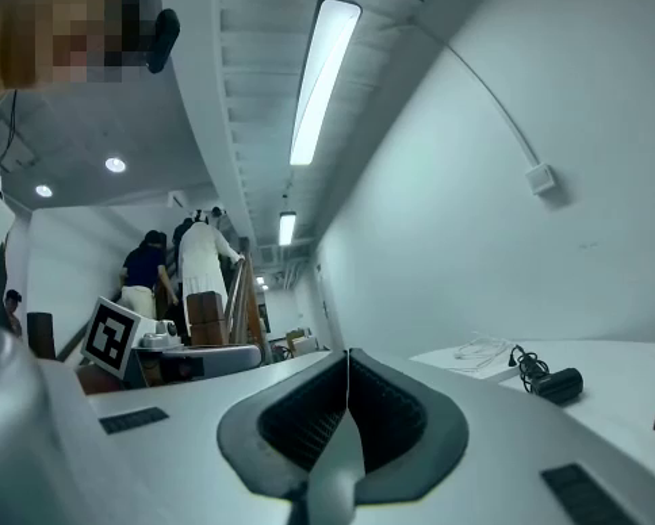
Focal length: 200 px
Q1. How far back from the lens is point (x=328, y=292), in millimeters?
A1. approx. 3575 millimeters

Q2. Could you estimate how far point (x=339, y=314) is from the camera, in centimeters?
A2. approx. 316.2 centimeters

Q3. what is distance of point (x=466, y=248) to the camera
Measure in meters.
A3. approx. 0.873 meters

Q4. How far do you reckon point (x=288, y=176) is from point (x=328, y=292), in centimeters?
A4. approx. 207.1 centimeters

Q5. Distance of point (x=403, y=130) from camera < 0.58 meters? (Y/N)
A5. N

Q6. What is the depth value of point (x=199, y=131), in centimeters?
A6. approx. 114.8 centimeters

